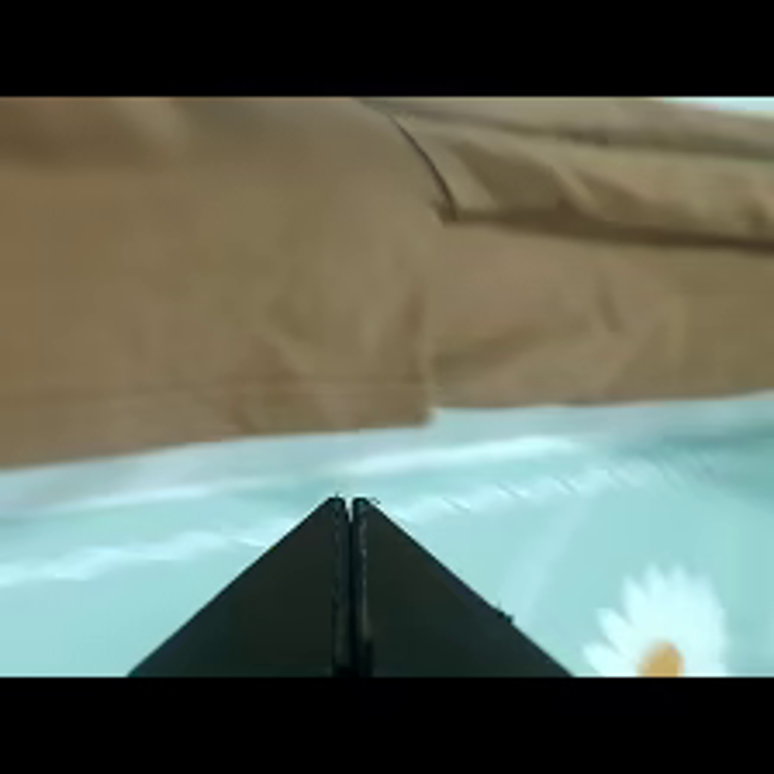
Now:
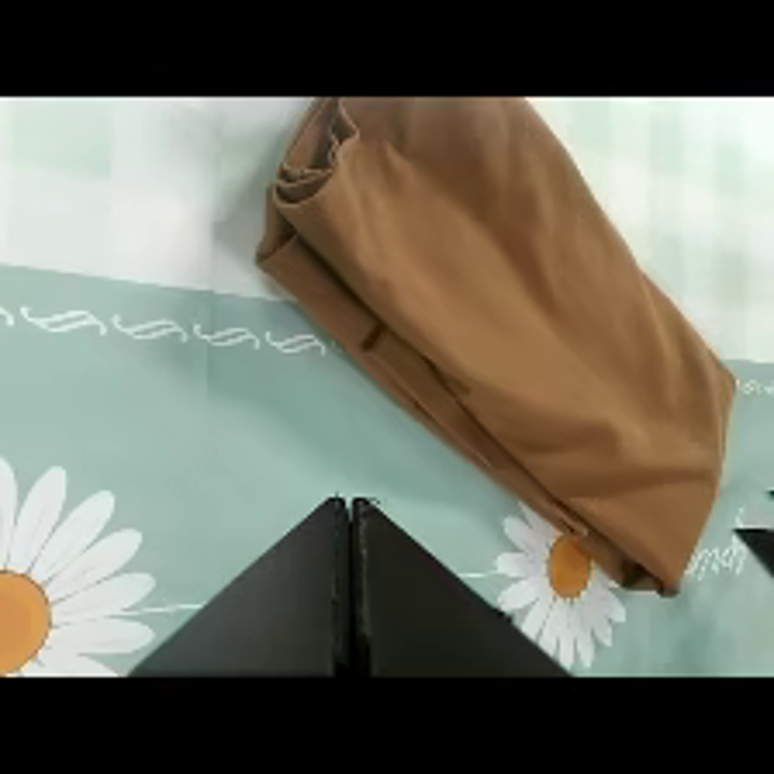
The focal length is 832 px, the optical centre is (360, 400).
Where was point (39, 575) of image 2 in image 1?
out of view
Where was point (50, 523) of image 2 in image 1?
out of view
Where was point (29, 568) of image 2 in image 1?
out of view
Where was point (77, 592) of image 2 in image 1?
out of view
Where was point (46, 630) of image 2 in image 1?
out of view
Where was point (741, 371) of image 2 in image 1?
out of view
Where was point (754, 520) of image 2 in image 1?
out of view
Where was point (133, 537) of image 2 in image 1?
out of view
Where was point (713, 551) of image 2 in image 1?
out of view
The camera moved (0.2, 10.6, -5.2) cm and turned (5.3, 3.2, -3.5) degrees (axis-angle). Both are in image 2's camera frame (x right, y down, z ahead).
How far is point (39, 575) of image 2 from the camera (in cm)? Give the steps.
Same point in image 1: out of view, so can't triangulate
Depth ≈ 31.0 cm
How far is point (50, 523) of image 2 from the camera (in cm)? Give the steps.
Same point in image 1: out of view, so can't triangulate
Depth ≈ 31.3 cm
